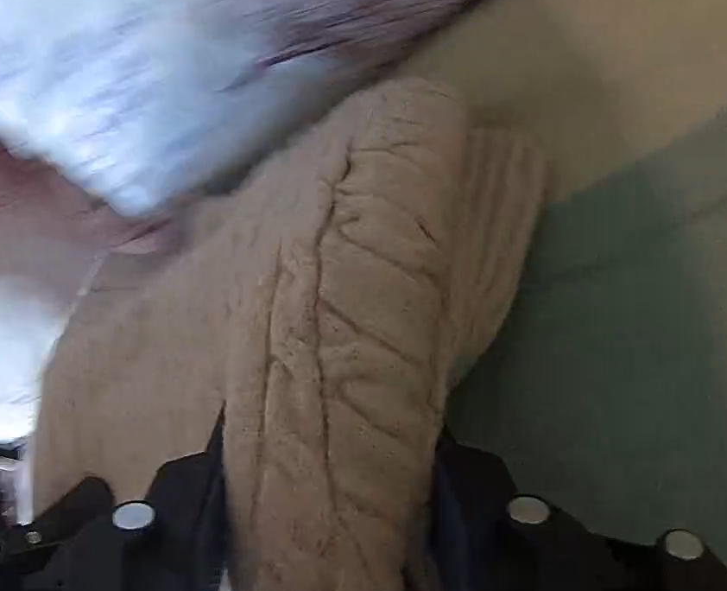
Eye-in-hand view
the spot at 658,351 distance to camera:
10.1 cm
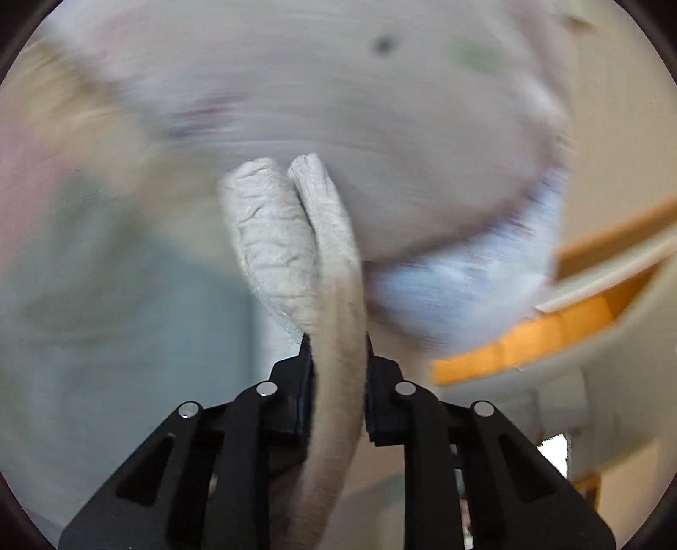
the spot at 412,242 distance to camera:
25.3 cm
